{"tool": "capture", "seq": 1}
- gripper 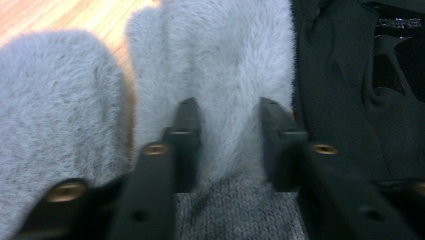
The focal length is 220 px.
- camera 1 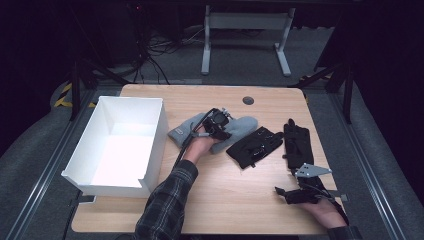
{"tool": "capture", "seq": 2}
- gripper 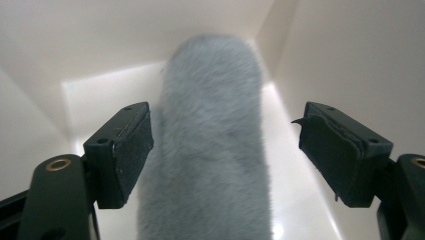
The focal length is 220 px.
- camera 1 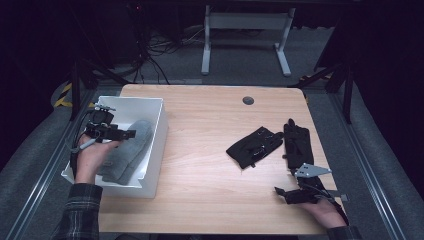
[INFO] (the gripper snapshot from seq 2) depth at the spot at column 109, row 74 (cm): 21
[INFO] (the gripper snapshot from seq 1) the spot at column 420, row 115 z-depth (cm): 12
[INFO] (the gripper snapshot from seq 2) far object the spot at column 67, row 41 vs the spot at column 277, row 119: spot at column 277, row 119
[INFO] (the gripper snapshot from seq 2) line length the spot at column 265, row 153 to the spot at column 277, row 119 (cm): 4
